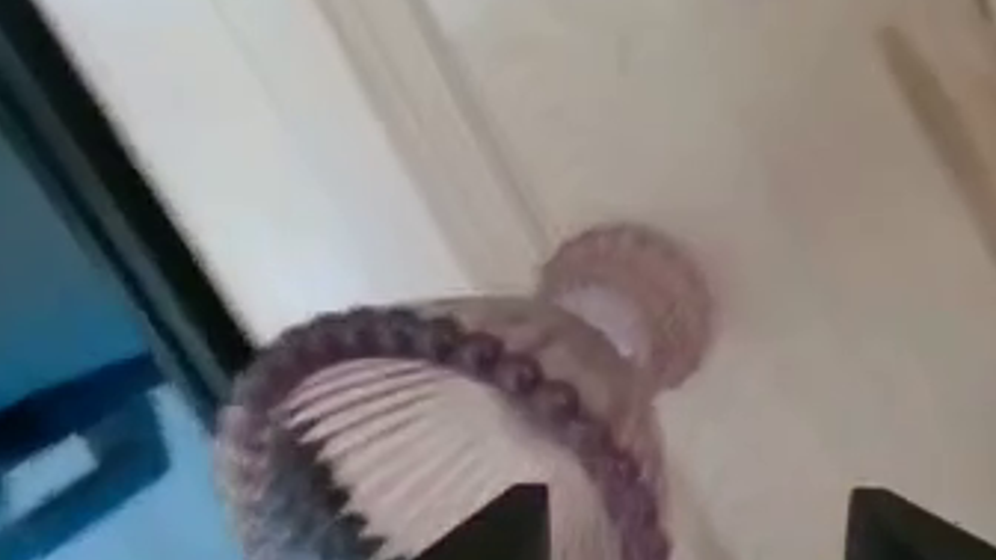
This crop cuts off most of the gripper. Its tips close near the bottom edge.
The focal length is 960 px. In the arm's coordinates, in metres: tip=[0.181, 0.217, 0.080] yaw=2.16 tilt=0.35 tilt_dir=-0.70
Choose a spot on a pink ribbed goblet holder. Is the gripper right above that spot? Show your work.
Pink ribbed goblet holder: pixel (422, 404)
Going straight down, the gripper lands at: (833, 264)
Offset right in the image: about -0.047 m
Offset up in the image: about -0.001 m
Image right, in the arm's axes = (cos(yaw), sin(yaw)) = (cos(2.16), sin(2.16)) = (-0.556, 0.831)
Image up, in the arm's axes = (-sin(yaw), cos(yaw)) = (-0.831, -0.556)
Move = offset right * image right + offset up * image up = -0.047 * (-0.556, 0.831) + (-0.001) * (-0.831, -0.556) = (0.027, -0.039) m
New position = tip + move = (0.181, 0.217) + (0.027, -0.039) = (0.208, 0.178) m
Distance to move = sqrt(0.027^2 + (-0.039)^2) = 0.047 m
Lined up (within 0.02 m)? 0.047 >= 0.02, so no
